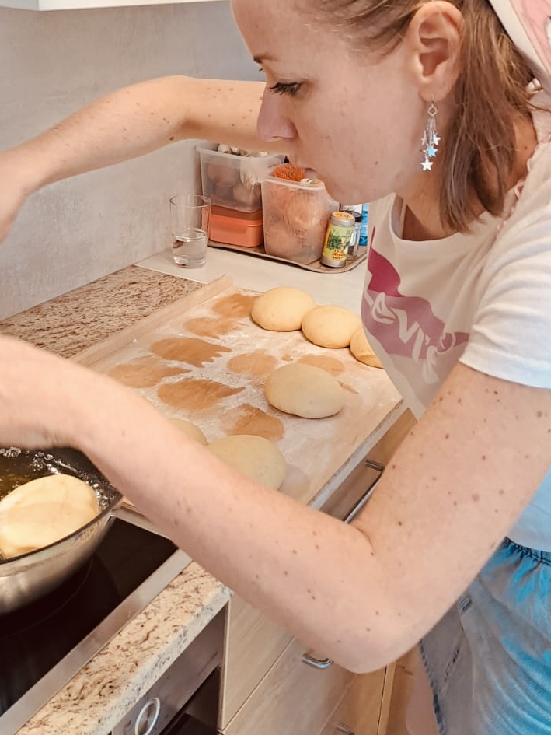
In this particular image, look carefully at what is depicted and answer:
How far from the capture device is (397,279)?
98 cm

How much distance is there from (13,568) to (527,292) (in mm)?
459

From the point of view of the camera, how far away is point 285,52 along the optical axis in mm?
730

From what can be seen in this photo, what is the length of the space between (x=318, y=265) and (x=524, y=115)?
102 centimetres

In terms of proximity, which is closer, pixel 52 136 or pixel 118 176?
pixel 52 136

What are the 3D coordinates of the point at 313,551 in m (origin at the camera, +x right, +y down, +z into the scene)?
(0.03, 0.13, 0.64)

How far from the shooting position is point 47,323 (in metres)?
1.43

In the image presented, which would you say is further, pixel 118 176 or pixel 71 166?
pixel 118 176

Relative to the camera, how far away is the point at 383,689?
1.70 meters

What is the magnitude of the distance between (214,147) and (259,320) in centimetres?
50

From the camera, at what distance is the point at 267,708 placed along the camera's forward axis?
1.20m

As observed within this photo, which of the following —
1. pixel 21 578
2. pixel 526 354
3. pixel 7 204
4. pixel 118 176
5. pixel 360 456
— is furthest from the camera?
pixel 118 176

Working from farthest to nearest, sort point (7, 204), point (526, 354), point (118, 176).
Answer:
point (118, 176) > point (7, 204) > point (526, 354)

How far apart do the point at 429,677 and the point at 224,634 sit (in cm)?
34

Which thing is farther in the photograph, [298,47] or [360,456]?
[360,456]

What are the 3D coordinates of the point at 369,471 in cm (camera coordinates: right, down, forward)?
(14, 15, 135)

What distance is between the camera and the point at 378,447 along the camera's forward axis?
1362 mm

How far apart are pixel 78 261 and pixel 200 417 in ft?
1.56

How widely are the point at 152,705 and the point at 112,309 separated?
29.5 inches

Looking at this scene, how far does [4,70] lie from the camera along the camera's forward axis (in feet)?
4.18

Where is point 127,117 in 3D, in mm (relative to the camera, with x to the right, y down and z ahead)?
(-185, -312, 1085)

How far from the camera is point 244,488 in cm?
64

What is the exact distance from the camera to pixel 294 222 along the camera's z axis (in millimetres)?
1733
